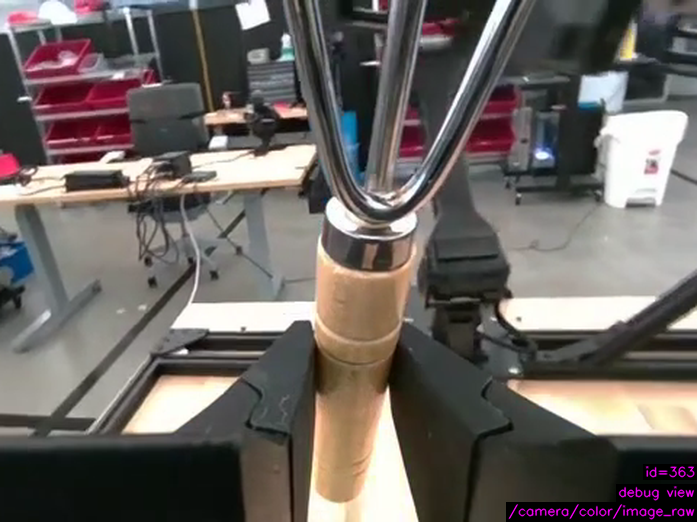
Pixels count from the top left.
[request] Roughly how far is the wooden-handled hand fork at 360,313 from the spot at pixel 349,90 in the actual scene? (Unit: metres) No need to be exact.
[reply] Just about 4.2 metres.
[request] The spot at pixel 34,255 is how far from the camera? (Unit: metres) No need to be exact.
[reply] 2.4 metres or so.
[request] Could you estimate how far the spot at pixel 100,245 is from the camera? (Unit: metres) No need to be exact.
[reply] 3.4 metres or so.
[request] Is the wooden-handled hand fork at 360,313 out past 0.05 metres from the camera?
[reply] Yes.
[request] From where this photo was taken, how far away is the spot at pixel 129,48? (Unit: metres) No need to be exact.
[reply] I'd say 4.3 metres.
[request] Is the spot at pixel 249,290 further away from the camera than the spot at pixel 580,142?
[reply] No.
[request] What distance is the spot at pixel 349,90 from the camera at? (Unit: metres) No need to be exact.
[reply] Depth: 4.0 metres.
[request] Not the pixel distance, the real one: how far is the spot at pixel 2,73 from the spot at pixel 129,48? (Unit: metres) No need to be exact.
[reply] Roughly 1.3 metres in a straight line.
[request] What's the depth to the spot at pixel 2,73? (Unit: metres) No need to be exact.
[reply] About 4.2 metres from the camera.
